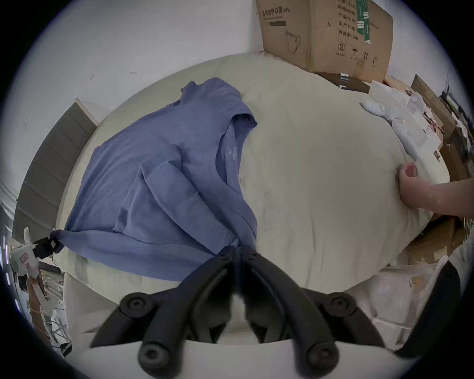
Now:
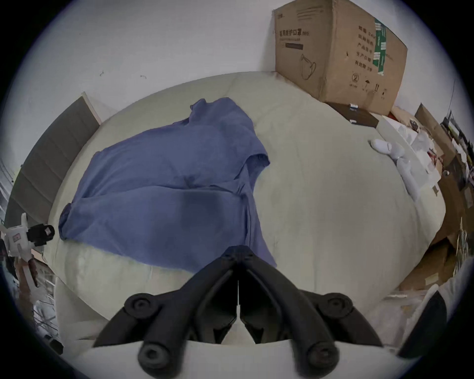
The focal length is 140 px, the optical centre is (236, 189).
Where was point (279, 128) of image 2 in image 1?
[266, 95]
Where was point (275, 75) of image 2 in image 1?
[264, 53]
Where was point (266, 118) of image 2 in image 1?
[253, 89]
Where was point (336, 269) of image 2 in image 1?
[336, 219]
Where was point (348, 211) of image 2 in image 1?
[343, 162]
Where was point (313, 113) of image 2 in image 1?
[301, 82]
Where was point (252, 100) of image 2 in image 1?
[240, 77]
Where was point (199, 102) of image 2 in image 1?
[188, 84]
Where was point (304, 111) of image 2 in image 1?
[292, 80]
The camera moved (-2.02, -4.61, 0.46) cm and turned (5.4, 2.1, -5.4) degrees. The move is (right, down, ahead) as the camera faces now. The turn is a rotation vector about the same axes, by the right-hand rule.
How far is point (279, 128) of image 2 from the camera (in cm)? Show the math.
Same point in image 1: (266, 95)
Lens distortion: too large to triangulate
Depth by eye ≈ 30.4 cm
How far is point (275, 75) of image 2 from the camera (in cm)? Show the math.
Same point in image 1: (264, 53)
Lens distortion: too large to triangulate
Depth by eye ≈ 63.8 cm
